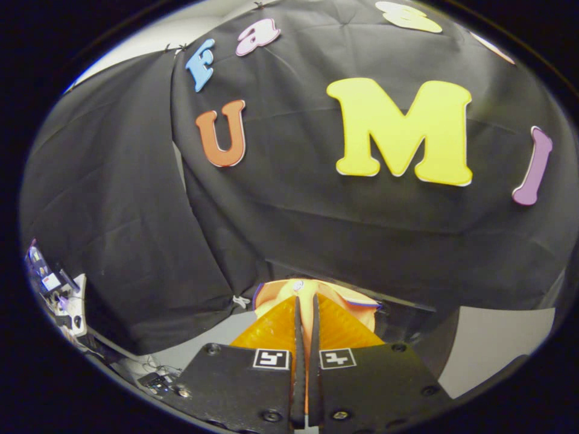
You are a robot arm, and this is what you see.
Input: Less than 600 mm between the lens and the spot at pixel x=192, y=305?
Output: no
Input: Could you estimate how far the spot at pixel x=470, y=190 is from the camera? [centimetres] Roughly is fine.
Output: approx. 33 cm
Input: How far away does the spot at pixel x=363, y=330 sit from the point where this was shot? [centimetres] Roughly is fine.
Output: approx. 8 cm
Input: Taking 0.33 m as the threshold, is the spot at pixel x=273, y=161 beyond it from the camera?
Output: yes
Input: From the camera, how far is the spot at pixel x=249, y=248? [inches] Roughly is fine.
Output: approx. 41 in
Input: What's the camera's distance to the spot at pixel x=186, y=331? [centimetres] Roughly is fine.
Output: approx. 111 cm
